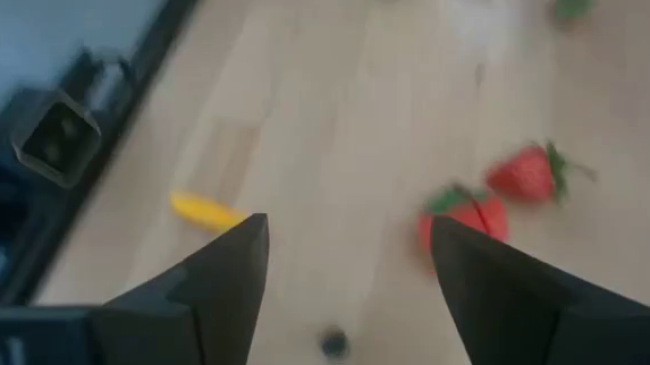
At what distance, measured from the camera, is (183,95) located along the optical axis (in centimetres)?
28.5

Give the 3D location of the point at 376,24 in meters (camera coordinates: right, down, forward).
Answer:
(0.043, -0.133, 0.305)

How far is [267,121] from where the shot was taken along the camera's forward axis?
0.888 feet

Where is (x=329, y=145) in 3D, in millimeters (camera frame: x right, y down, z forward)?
(3, -26, 259)

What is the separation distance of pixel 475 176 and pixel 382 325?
0.11 m

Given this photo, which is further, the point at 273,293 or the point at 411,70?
the point at 411,70

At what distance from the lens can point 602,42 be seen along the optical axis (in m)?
0.28

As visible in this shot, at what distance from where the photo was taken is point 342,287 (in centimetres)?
21.9

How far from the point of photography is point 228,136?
0.876 feet

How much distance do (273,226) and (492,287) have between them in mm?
173

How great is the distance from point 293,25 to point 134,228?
0.20 metres

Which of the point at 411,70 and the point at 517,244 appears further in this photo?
the point at 411,70

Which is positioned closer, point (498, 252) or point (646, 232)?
point (498, 252)

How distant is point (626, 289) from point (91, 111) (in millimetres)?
362

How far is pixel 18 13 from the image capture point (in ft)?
1.10

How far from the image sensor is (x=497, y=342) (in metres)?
0.08

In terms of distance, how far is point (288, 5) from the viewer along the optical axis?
322 millimetres

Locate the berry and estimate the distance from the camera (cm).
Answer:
(331,341), 20.6 cm
